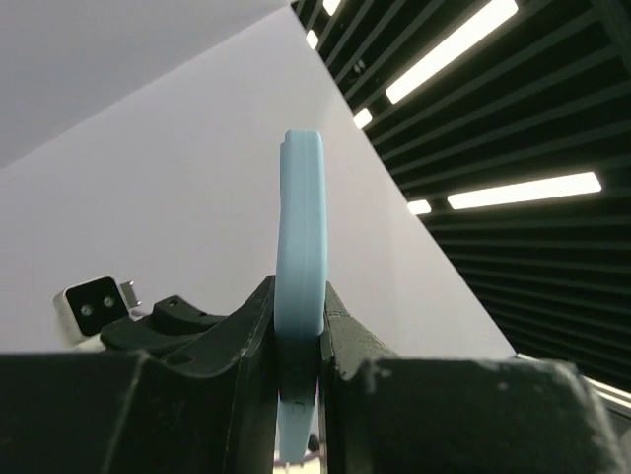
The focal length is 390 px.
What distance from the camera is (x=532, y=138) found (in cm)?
202.2

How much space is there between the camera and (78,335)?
0.941 feet

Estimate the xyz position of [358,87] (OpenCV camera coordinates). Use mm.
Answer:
(358, -1226, 3079)

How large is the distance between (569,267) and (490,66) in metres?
1.295

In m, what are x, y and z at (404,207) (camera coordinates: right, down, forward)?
(0.230, -0.084, 0.976)

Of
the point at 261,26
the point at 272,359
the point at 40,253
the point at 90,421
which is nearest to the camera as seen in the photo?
the point at 90,421

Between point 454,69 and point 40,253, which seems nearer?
point 40,253

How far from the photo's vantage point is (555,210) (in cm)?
219.1

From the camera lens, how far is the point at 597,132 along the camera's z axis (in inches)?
66.34

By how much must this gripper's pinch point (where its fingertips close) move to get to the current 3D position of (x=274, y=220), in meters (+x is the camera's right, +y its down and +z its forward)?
(-0.083, -0.064, 0.726)

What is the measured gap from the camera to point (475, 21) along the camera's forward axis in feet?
6.095

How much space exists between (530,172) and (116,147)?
2163 millimetres

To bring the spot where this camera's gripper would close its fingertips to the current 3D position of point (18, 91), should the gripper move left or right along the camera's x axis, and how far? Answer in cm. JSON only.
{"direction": "left", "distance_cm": 42.2}

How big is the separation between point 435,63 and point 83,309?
238.7 cm

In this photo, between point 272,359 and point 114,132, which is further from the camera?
point 114,132

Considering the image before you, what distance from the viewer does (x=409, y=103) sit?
8.924 ft

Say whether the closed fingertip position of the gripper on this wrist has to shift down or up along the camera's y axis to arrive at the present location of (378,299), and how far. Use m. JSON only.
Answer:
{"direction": "down", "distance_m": 0.124}

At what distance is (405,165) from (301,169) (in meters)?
3.248

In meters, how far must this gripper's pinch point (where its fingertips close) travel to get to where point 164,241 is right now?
0.721

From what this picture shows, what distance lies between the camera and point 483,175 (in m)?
2.541

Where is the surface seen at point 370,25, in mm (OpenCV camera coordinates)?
(386, -1467, 2614)

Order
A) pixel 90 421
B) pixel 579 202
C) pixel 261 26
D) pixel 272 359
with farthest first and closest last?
pixel 579 202, pixel 261 26, pixel 272 359, pixel 90 421

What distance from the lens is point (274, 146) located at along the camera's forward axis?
882 millimetres

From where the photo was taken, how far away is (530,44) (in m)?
1.695

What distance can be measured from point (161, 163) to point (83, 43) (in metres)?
0.276

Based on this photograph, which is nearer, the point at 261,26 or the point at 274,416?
the point at 274,416

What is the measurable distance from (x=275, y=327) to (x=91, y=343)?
25.0 centimetres
